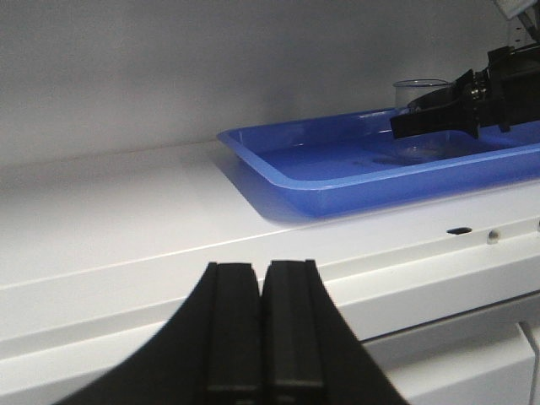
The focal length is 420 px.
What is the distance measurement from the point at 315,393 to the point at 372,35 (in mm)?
665

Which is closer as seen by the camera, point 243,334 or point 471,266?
point 243,334

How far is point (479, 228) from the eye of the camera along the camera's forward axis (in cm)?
26.6

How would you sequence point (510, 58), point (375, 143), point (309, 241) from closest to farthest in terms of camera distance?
1. point (309, 241)
2. point (510, 58)
3. point (375, 143)

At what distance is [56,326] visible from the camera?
0.206 metres

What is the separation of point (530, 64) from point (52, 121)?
534 mm

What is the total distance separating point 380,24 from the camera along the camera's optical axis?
0.653 metres

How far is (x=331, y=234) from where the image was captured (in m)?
0.277

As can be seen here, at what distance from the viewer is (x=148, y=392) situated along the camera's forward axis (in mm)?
64

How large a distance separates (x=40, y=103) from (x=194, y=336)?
553 mm

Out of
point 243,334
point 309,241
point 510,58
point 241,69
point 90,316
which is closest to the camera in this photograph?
point 243,334

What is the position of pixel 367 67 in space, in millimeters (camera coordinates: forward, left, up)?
(666, -170, 185)

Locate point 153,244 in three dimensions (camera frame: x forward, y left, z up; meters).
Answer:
(0.288, 0.074, -0.042)

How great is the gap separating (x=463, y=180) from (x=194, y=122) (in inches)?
15.51

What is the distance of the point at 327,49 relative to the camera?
0.638 meters

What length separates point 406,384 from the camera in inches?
9.67

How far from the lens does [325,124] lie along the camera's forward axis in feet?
1.757

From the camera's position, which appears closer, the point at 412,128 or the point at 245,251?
the point at 245,251

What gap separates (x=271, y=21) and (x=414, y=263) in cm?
46.0

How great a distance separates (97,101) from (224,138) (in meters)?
0.213

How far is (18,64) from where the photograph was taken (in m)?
0.524

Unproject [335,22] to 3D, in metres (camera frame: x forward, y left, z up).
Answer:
(0.630, -0.113, 0.244)

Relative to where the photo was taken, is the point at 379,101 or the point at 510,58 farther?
the point at 379,101
